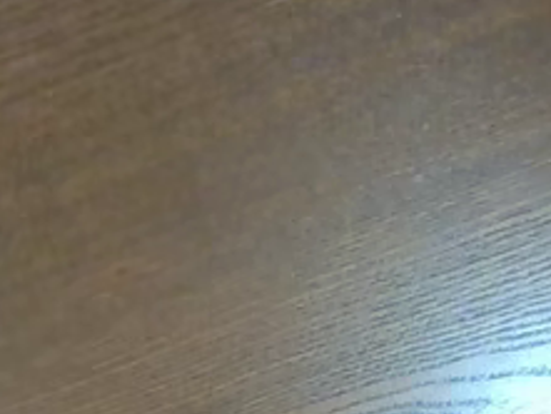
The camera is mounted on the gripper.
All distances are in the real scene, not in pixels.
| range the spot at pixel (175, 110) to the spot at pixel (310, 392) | 11.7 centimeters. |
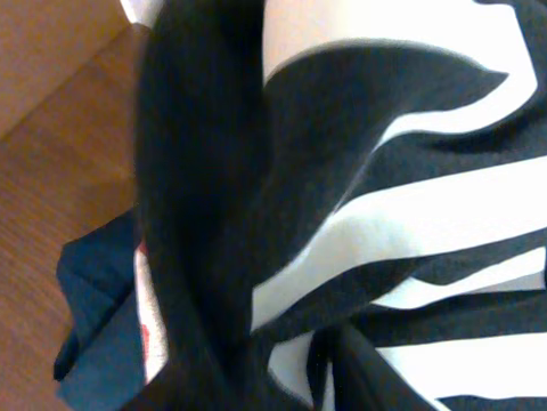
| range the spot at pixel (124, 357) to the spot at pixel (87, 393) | 3.0 centimeters. |
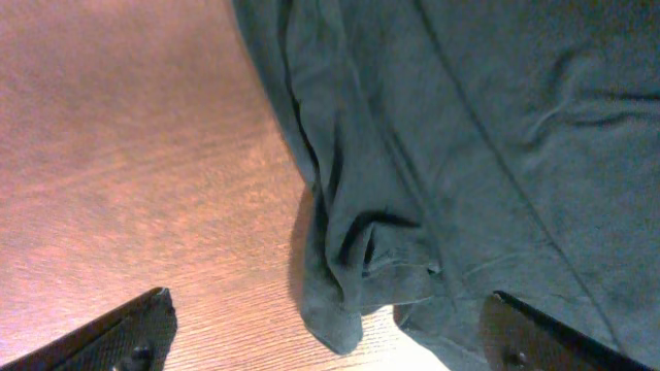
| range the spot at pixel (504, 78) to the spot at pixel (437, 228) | 10.5 centimeters. |
